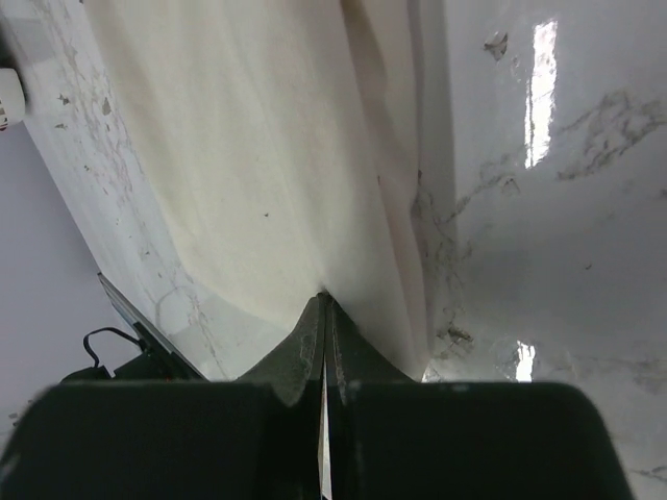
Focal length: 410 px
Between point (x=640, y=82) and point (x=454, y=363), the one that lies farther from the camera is point (x=454, y=363).
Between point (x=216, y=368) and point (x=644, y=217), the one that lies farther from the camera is point (x=216, y=368).
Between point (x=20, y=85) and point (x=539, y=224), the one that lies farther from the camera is point (x=20, y=85).
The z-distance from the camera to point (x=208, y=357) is 15.7 inches.
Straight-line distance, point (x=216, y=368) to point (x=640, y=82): 15.5 inches.
